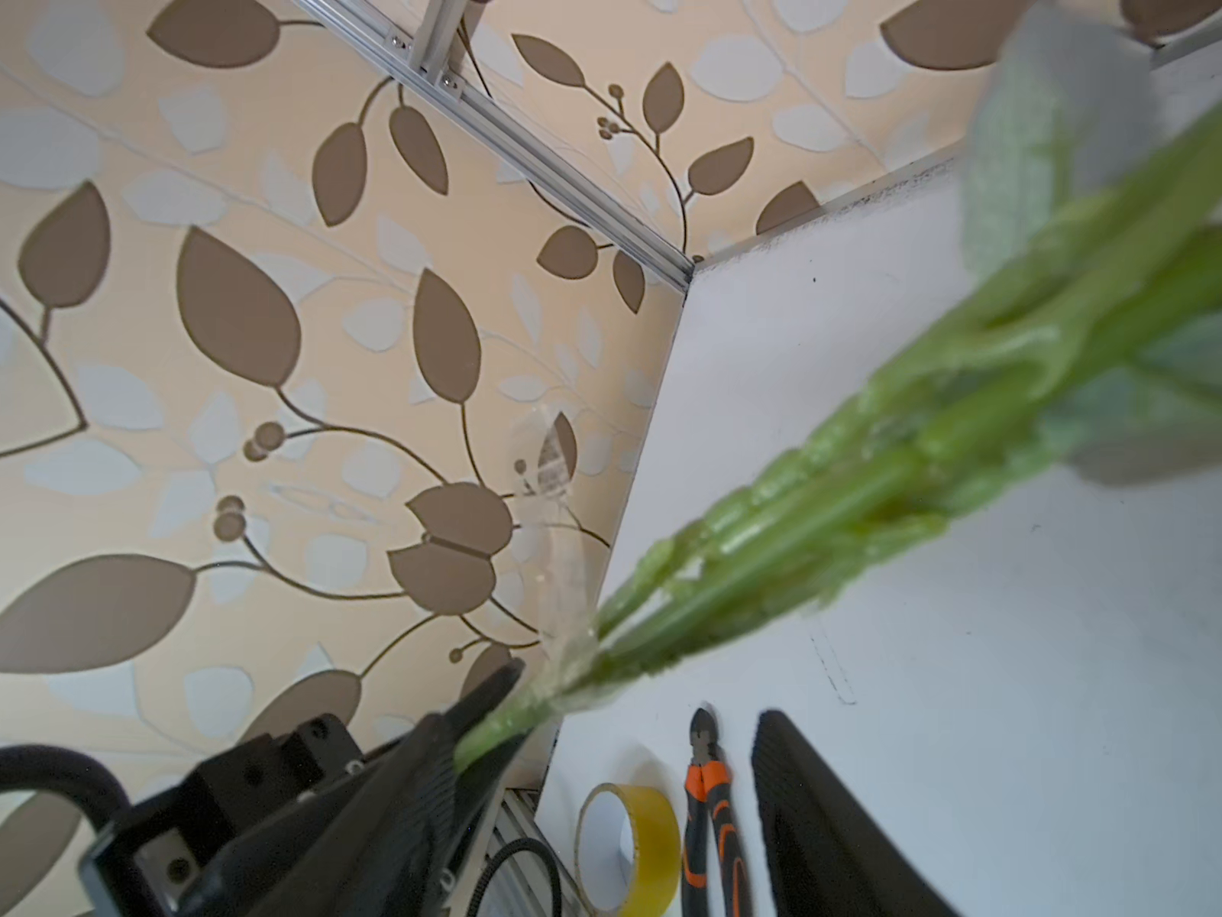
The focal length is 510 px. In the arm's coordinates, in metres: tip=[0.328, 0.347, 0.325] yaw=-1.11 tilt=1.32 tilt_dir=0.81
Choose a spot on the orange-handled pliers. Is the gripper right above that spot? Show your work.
Orange-handled pliers: pixel (711, 813)
Where the gripper would land: (1151, 838)
Gap right in the image ≈ -0.262 m
Gap up in the image ≈ 0.028 m
Image right, in the arm's axes = (cos(yaw), sin(yaw)) = (cos(-1.11), sin(-1.11)) = (0.445, -0.896)
Image up, in the arm's axes = (-sin(yaw), cos(yaw)) = (0.896, 0.445)
Move = gap right × image right + gap up × image up = -0.262 × (0.445, -0.896) + 0.028 × (0.896, 0.445) = (-0.092, 0.247) m
Target = tip + move = (0.328, 0.347) + (-0.092, 0.247) = (0.236, 0.594) m
Distance to move = √((-0.092)² + 0.247²) = 0.264 m
Lined up (within 0.02 m)? 0.264 ≥ 0.02, so no
